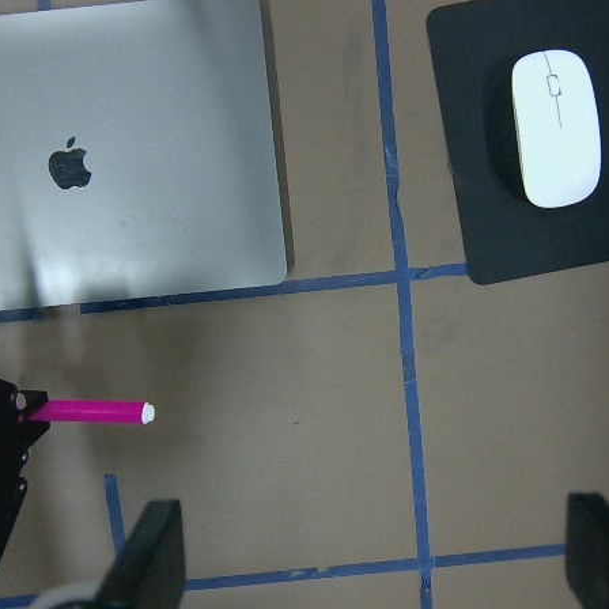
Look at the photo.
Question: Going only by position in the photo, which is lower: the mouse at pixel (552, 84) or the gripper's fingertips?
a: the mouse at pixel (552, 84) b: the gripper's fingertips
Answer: b

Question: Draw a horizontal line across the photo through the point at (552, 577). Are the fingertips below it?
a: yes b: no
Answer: b

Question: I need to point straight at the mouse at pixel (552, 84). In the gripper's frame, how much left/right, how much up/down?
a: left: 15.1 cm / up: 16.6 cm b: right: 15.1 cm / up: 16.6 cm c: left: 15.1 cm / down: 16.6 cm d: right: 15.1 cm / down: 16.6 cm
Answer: b

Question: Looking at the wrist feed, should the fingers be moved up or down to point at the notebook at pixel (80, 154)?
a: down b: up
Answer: b

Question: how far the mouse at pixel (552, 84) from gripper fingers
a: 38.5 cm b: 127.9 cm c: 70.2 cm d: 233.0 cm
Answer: a

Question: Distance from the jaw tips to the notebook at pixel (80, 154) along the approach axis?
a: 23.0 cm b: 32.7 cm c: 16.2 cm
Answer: b

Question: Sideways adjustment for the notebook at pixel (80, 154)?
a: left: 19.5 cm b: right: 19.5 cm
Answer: a

